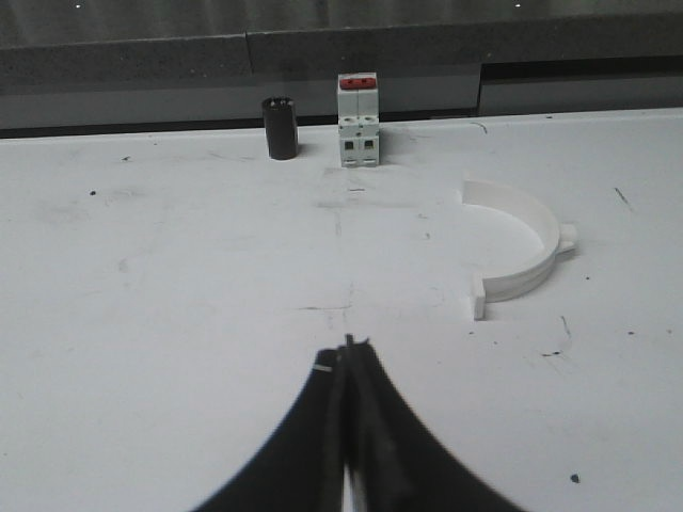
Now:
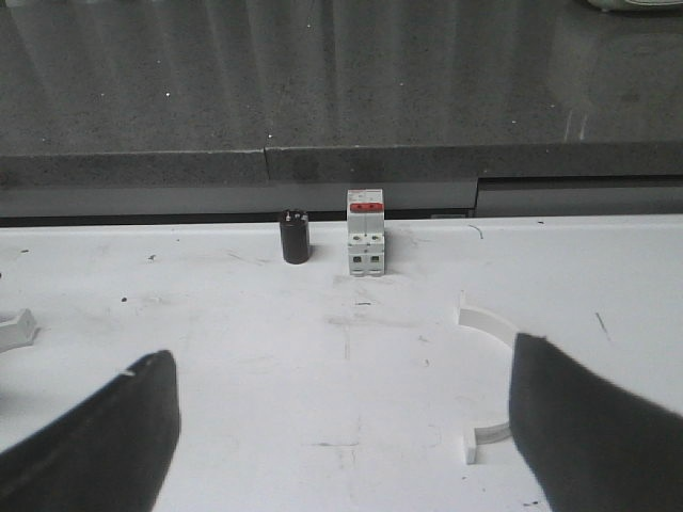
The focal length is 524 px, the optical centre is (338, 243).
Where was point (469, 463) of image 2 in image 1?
[476, 319]
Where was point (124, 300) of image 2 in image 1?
[93, 193]
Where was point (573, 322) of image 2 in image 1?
[590, 196]
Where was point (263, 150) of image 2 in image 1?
[244, 35]
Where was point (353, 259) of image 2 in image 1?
[345, 146]
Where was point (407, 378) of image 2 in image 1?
[405, 249]
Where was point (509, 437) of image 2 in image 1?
[523, 295]
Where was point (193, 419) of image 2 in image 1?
[164, 291]
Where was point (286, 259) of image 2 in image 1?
[272, 155]
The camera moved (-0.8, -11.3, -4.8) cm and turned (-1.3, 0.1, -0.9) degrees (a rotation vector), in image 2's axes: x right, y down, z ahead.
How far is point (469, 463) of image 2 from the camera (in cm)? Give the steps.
In image 1: (476, 319)
Lens distortion: small
Without the rotation = (476, 319) rotated by (1.3, -0.1, 0.9) degrees = (473, 309)
Parallax in y = 309 - 463 = -154 px
Pixels from centre = 309 - 243 = 66 px
Depth = (focal length * move down - pixels from centre * move ahead) / parallax = (524 * (-11.3) - 66 * (-4.8)) / (-154) = (-5921.2 - (-316.8)) / (-154) = -5604.4 / (-154) = 36.4 cm
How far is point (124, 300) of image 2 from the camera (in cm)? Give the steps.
In image 1: (93, 193)
Lens distortion: small
Without the rotation = (93, 193) rotated by (1.3, -0.1, 0.9) degrees = (92, 177)
Parallax in y = 177 - 300 = -123 px
Pixels from centre = 177 - 243 = -66 px
Depth = (focal length * move down - pixels from centre * move ahead) / parallax = (524 * (-11.3) - (-66) * (-4.8)) / (-123) = (-5921.2 - 316.8) / (-123) = -6238 / (-123) = 50.7 cm
